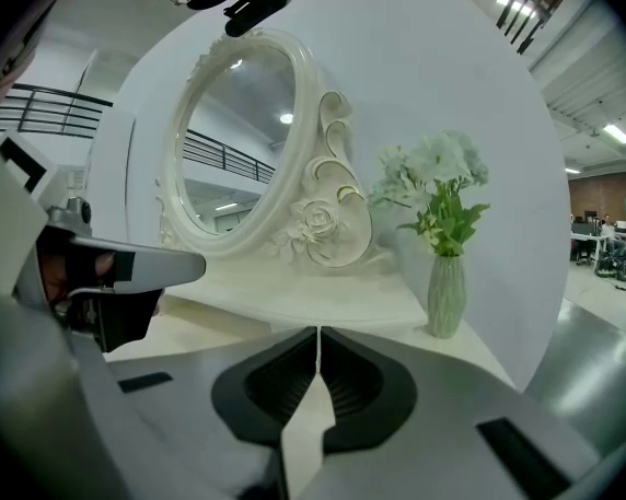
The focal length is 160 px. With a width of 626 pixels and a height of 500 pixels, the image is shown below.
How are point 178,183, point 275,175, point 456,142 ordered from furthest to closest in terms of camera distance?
point 178,183 > point 275,175 > point 456,142

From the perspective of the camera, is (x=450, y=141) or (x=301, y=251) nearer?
(x=450, y=141)

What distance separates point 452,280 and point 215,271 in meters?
0.464

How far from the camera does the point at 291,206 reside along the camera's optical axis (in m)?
0.277

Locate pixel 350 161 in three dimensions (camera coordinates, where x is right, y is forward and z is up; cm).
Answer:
(6.0, 24.0, 14.2)

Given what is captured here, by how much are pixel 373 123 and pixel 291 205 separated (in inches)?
7.85

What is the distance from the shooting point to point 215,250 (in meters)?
0.359

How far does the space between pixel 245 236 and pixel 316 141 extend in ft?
0.723

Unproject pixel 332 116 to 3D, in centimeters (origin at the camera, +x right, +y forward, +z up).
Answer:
(3.2, 23.1, 22.7)

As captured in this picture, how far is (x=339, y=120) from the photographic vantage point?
22.6 centimetres

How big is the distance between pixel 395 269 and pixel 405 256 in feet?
0.088

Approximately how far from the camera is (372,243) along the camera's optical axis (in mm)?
246

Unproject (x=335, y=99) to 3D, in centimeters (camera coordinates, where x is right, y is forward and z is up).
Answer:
(3.8, 22.1, 26.1)

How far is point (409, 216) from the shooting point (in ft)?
0.708

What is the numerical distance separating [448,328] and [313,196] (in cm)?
29.6

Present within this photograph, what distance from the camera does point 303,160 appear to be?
0.832ft

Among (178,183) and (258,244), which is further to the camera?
(178,183)

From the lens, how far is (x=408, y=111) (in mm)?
200

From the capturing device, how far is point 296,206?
27.4 centimetres

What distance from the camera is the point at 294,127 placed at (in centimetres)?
24.5

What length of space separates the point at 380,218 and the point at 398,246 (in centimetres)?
5.3

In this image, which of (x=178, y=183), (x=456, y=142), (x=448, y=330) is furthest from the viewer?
(x=178, y=183)
